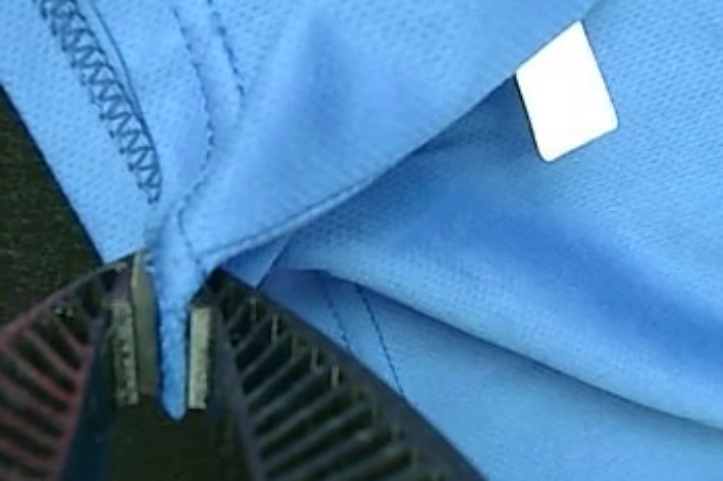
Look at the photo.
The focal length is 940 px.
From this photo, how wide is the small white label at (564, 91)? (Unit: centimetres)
1.3 centimetres
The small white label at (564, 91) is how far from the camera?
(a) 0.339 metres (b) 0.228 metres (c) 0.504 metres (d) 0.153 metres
d
